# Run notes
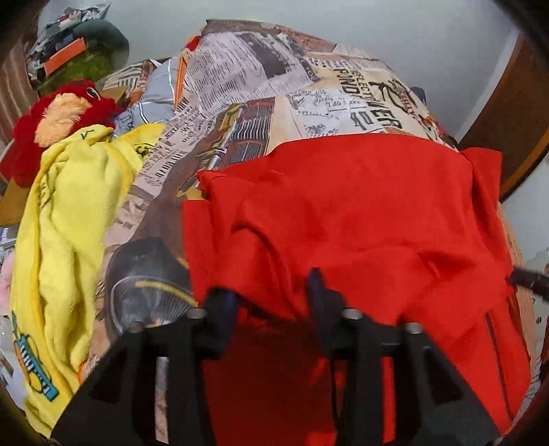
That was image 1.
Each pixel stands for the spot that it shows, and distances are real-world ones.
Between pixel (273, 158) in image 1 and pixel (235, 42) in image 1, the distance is 0.38 m.
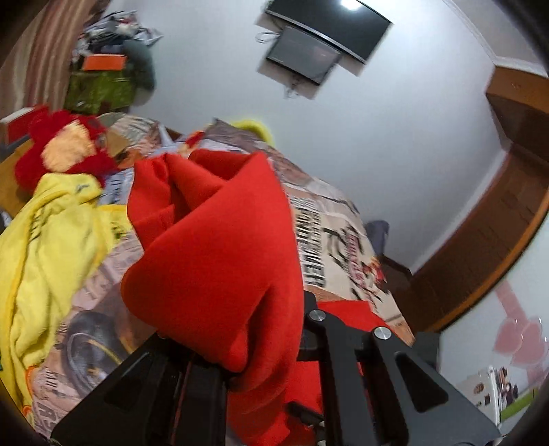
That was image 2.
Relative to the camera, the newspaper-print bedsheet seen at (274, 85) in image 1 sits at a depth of 0.38 m.
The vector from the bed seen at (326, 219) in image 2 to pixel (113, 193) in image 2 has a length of 0.57 m.
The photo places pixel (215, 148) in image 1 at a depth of 0.28 m.
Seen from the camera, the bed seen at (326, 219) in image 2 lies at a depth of 0.61 m.
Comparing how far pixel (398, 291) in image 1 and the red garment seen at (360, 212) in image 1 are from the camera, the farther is the red garment seen at (360, 212) in image 1.
